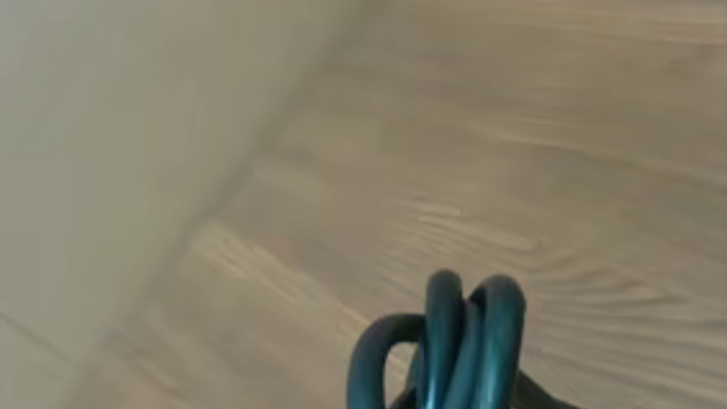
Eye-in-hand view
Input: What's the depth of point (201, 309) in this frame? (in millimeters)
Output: 896 mm.
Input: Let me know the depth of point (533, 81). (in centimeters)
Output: 77.7 cm.
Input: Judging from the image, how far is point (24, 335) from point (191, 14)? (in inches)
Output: 15.7 in.
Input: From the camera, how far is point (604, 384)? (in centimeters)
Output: 52.9 cm.
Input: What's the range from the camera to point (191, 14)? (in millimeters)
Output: 960 mm.
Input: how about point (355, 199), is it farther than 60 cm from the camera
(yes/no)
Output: Yes.
